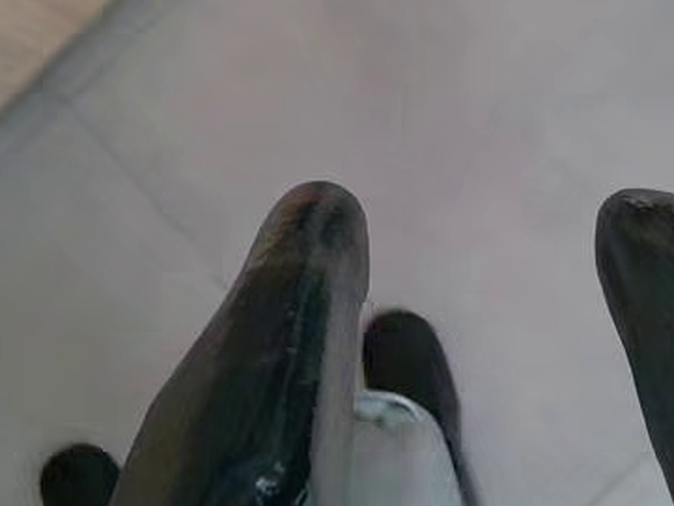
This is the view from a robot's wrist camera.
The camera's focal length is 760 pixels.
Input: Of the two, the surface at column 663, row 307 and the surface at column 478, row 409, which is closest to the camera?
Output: the surface at column 663, row 307
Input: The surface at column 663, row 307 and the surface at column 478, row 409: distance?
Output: 56.8 cm
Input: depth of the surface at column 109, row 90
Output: 70.4 cm
